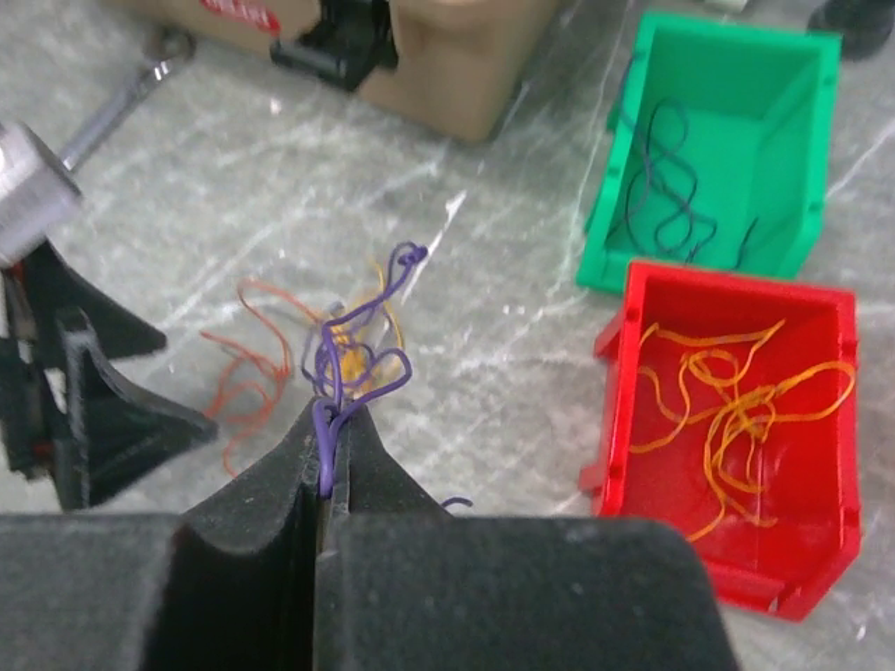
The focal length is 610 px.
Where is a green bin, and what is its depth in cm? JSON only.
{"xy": [713, 188], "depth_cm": 43.8}
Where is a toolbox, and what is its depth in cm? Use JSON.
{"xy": [430, 56], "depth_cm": 38.5}
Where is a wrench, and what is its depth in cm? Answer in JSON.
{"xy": [169, 45], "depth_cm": 54.0}
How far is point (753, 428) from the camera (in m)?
0.374
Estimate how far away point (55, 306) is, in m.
0.321
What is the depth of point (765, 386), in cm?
37.1
